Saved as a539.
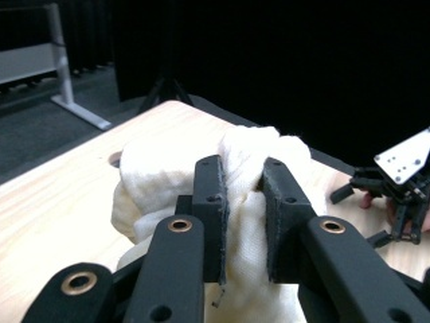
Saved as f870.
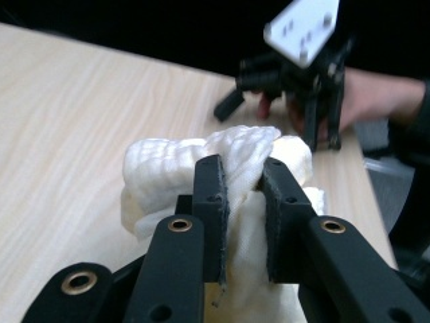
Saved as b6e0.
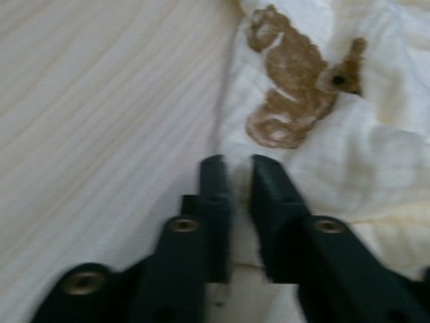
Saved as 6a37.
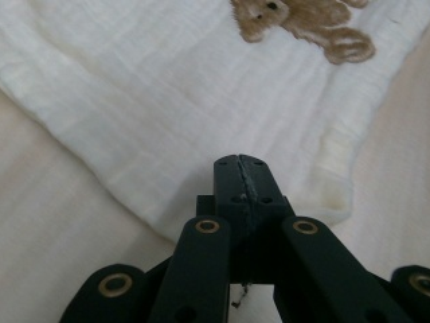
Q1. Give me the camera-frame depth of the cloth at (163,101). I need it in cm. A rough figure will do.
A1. About 13 centimetres

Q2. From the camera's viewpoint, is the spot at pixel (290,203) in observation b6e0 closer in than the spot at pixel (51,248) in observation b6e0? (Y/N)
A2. Y

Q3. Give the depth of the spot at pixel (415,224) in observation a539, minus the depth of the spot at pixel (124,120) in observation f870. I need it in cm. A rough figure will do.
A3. 10 centimetres

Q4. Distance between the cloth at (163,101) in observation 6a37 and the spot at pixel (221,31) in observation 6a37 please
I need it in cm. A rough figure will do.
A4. About 5 centimetres

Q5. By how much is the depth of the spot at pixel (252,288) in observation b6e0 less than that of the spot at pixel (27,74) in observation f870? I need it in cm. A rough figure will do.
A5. 24 centimetres

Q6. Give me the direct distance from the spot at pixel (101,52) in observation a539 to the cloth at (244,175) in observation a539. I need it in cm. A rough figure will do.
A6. About 249 centimetres

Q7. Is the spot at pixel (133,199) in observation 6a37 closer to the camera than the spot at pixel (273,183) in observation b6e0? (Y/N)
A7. N

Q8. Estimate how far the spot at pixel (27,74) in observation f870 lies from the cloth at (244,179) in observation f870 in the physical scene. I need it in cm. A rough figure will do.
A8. About 35 centimetres

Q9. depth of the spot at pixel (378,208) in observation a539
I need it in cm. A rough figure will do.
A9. About 51 centimetres

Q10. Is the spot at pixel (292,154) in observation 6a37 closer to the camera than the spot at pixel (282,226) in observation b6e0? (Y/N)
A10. N

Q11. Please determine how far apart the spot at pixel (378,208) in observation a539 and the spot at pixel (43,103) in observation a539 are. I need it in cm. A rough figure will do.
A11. About 195 centimetres

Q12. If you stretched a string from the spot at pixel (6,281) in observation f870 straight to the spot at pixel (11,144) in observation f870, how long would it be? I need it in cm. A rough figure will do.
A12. About 13 centimetres

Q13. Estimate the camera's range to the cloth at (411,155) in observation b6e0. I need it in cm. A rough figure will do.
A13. About 10 centimetres

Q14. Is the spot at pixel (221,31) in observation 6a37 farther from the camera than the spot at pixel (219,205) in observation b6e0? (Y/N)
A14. Y

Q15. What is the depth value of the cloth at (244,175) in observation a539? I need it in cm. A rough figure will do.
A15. About 10 centimetres

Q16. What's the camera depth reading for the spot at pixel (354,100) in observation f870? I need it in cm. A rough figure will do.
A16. About 31 centimetres

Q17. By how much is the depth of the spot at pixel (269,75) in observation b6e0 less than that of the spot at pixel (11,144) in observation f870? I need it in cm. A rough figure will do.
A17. 14 centimetres

